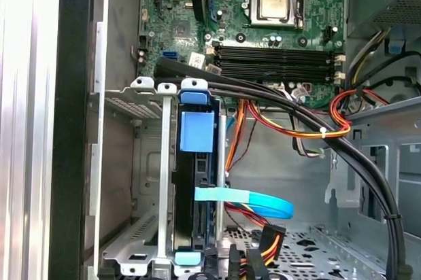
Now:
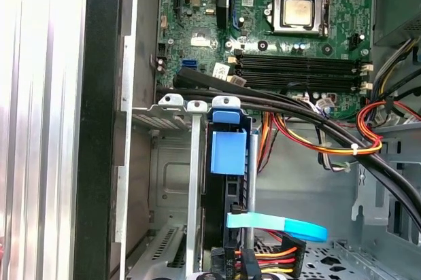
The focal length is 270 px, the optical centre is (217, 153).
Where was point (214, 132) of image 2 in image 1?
[183, 112]
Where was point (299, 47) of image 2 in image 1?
[275, 39]
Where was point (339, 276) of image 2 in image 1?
[312, 255]
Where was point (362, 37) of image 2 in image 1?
[335, 29]
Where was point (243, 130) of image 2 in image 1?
[211, 111]
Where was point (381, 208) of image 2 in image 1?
[352, 191]
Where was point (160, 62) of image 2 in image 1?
[141, 53]
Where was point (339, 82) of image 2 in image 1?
[314, 72]
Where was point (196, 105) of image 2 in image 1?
[166, 87]
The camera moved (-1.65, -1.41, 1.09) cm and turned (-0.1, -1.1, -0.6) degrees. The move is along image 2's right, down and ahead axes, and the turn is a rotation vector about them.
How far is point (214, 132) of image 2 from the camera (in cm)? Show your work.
In image 1: (183, 112)
Lens distortion: small
Without the rotation = (183, 112) rotated by (0.1, 1.1, 0.6) degrees = (189, 111)
Parallax in x = 189 - 214 = -25 px
Pixels from centre = 189 - 217 = -28 px
Depth = (focal length * move right - pixels from centre * move ahead) / parallax = (270 * (-1.65) - (-28) * 1.09) / (-25) = (-445.5 - (-30.52)) / (-25) = -414.98 / (-25) = 16.6 cm
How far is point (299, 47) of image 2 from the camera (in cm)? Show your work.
In image 1: (275, 39)
Lens distortion: small
Without the rotation = (275, 39) rotated by (0.1, 1.1, 0.6) degrees = (282, 39)
Parallax in x = 282 - 299 = -17 px
Pixels from centre = 282 - 217 = 65 px
Depth = (focal length * move right - pixels from centre * move ahead) / parallax = (270 * (-1.65) - 65 * 1.09) / (-17) = (-445.5 - 70.85) / (-17) = -516.35 / (-17) = 30.4 cm
